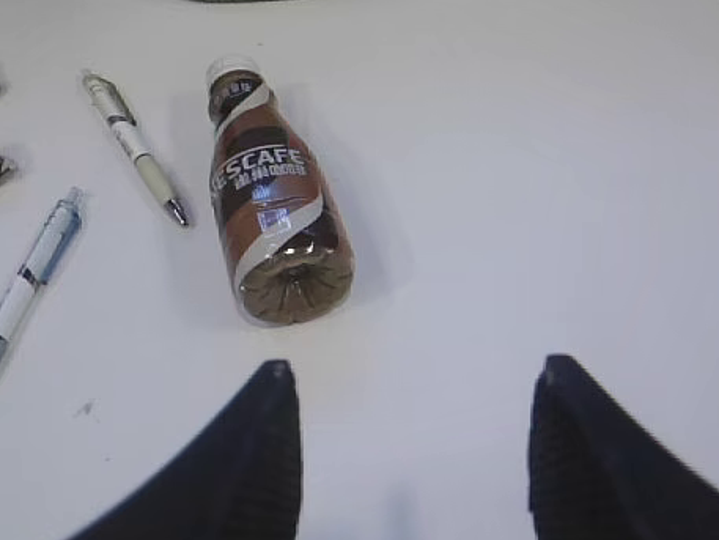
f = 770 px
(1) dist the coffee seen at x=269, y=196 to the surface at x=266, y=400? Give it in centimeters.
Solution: 26.3 centimeters
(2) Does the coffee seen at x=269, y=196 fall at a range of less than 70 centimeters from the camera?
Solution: yes
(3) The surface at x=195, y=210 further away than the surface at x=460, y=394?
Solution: yes
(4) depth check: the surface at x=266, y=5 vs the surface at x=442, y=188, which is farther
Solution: the surface at x=266, y=5
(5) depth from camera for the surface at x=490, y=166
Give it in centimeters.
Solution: 43.7 centimeters
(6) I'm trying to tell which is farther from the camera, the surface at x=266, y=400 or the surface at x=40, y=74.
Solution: the surface at x=40, y=74
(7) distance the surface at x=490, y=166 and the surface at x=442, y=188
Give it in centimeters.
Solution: 3.2 centimeters
